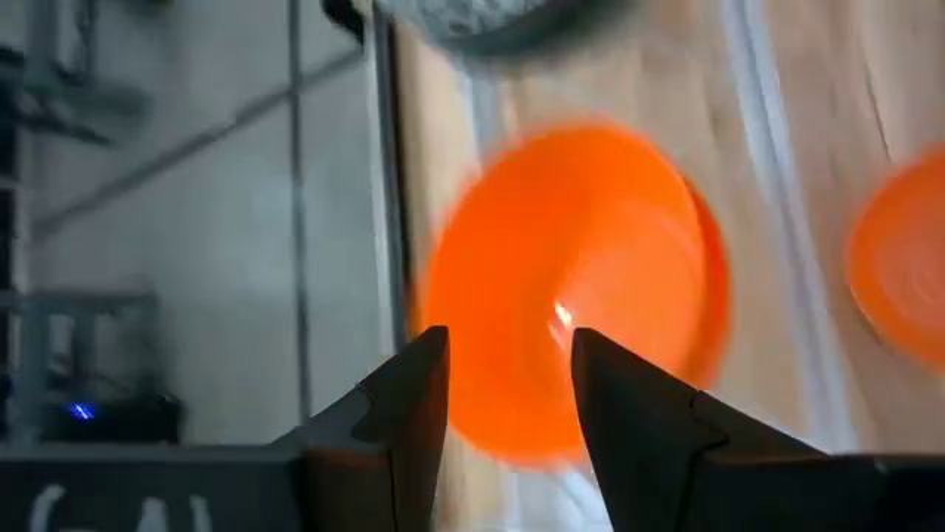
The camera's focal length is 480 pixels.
How far must I translate sideways so my jaws align with the top orange bowl @ (897, 241)? Report lengths in cm. Answer in JSON. Positive means right.

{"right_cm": 22.8}

gripper pushed 10 centimetres where it points... still short of the top orange bowl @ (897, 241)? Answer in JSON.

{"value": true}

